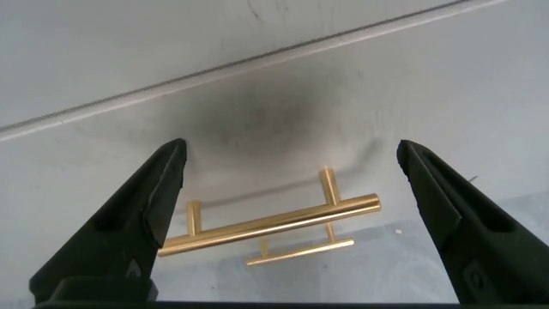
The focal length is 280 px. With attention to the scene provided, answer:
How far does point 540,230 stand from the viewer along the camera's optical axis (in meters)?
0.533

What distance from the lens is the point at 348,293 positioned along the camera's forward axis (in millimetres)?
571

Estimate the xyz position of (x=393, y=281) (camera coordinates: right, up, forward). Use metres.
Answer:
(0.242, -0.259, 0.560)

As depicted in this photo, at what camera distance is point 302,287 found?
0.597 m

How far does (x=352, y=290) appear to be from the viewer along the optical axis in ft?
1.873

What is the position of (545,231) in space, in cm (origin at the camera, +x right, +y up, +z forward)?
(52.2, -15.0, 53.3)

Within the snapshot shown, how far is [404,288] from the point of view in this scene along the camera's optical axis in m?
0.550

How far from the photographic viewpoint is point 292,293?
23.53 inches

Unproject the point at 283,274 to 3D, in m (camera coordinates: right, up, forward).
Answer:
(0.023, -0.265, 0.613)

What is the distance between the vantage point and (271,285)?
614 mm

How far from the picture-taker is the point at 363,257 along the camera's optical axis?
0.590 m

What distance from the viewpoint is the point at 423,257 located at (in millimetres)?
563
